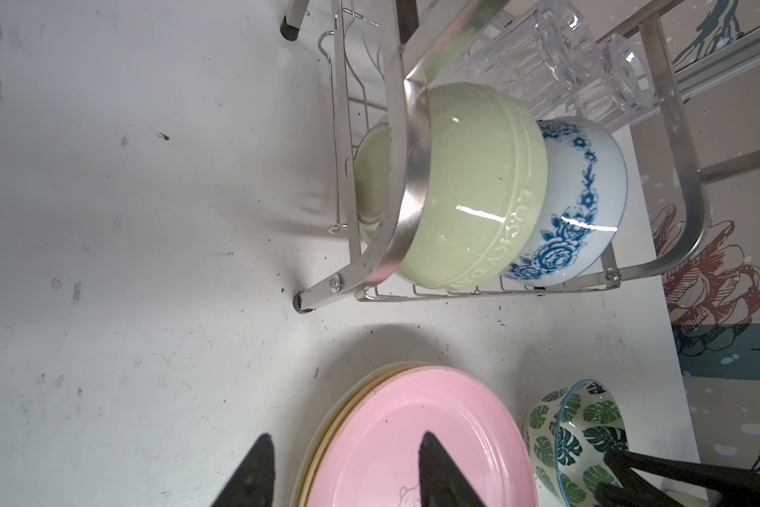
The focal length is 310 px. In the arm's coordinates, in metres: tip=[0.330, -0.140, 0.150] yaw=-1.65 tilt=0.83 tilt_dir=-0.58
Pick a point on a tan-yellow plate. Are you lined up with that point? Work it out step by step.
Tan-yellow plate: at (388, 371)
Going straight down, the gripper lands at: (246, 393)
Error right in the image ~ 0.097 m
Error up in the image ~ 0.012 m
Image right, in the arm's axes = (cos(yaw), sin(yaw)) = (cos(-1.65), sin(-1.65)) = (-0.079, -0.997)
Image up, in the arm's axes = (-sin(yaw), cos(yaw)) = (0.997, -0.079)
Move = error right * image right + error up * image up = 0.097 * (-0.079, -0.997) + 0.012 * (0.997, -0.079) = (0.004, -0.098) m
Target = tip + move = (0.330, -0.140) + (0.004, -0.098) = (0.334, -0.238) m
Length of the move = sqrt(0.004**2 + (-0.098)**2) = 0.098 m
Lined up (within 0.02 m)? 0.098 >= 0.02, so no
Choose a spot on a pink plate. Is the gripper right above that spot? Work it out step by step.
Pink plate: at (363, 501)
Going straight down, the gripper lands at: (246, 393)
Error right in the image ~ 0.081 m
Error up in the image ~ -0.070 m
Image right, in the arm's axes = (cos(yaw), sin(yaw)) = (cos(-1.65), sin(-1.65)) = (-0.079, -0.997)
Image up, in the arm's axes = (-sin(yaw), cos(yaw)) = (0.997, -0.079)
Move = error right * image right + error up * image up = 0.081 * (-0.079, -0.997) + (-0.070) * (0.997, -0.079) = (-0.076, -0.075) m
Target = tip + move = (0.330, -0.140) + (-0.076, -0.075) = (0.254, -0.215) m
Length of the move = sqrt((-0.076)**2 + (-0.075)**2) = 0.107 m
Lined up (within 0.02 m)? 0.107 >= 0.02, so no
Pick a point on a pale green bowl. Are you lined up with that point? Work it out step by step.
Pale green bowl: at (486, 192)
Going straight down, the gripper lands at: (246, 393)
Error right in the image ~ 0.070 m
Error up in the image ~ 0.092 m
Image right, in the arm's axes = (cos(yaw), sin(yaw)) = (cos(-1.65), sin(-1.65)) = (-0.079, -0.997)
Image up, in the arm's axes = (-sin(yaw), cos(yaw)) = (0.997, -0.079)
Move = error right * image right + error up * image up = 0.070 * (-0.079, -0.997) + 0.092 * (0.997, -0.079) = (0.086, -0.077) m
Target = tip + move = (0.330, -0.140) + (0.086, -0.077) = (0.416, -0.217) m
Length of the move = sqrt(0.086**2 + (-0.077)**2) = 0.115 m
Lined up (within 0.02 m)? 0.115 >= 0.02, so no
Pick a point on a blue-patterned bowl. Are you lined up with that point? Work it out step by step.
Blue-patterned bowl: at (584, 202)
Going straight down, the gripper lands at: (246, 393)
Error right in the image ~ 0.159 m
Error up in the image ~ 0.106 m
Image right, in the arm's axes = (cos(yaw), sin(yaw)) = (cos(-1.65), sin(-1.65)) = (-0.079, -0.997)
Image up, in the arm's axes = (-sin(yaw), cos(yaw)) = (0.997, -0.079)
Move = error right * image right + error up * image up = 0.159 * (-0.079, -0.997) + 0.106 * (0.997, -0.079) = (0.093, -0.167) m
Target = tip + move = (0.330, -0.140) + (0.093, -0.167) = (0.423, -0.307) m
Length of the move = sqrt(0.093**2 + (-0.167)**2) = 0.191 m
Lined up (within 0.02 m)? 0.191 >= 0.02, so no
